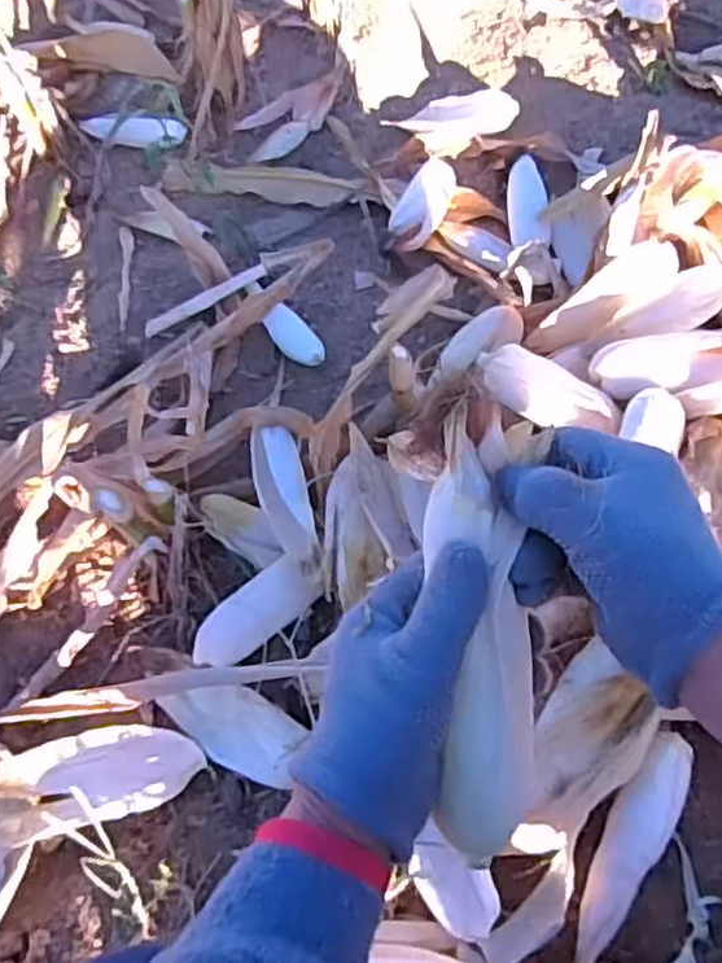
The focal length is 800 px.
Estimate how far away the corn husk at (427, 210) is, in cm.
113.8
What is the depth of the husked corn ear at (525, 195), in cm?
112.6
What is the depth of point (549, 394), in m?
0.839
